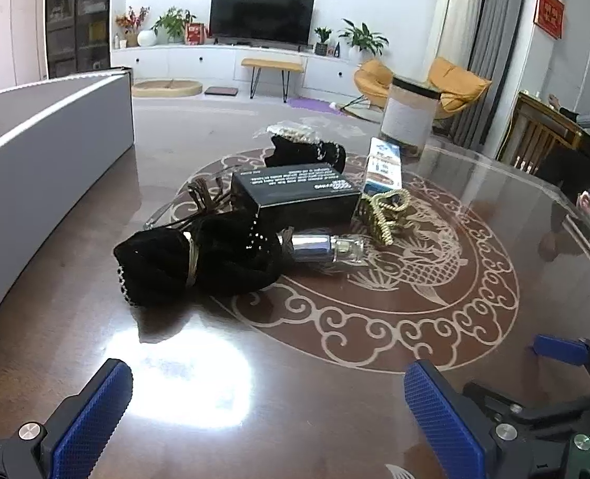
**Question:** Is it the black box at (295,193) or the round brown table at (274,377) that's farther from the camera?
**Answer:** black box

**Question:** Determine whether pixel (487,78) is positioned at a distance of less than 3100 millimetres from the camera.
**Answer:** yep

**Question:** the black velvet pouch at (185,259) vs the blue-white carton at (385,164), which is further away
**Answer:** blue-white carton

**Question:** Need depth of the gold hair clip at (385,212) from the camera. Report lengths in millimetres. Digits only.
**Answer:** 307

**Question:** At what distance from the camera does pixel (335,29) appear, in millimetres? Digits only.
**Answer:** 2406

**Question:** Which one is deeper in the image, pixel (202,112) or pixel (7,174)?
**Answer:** pixel (202,112)

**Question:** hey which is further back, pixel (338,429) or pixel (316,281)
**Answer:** pixel (316,281)

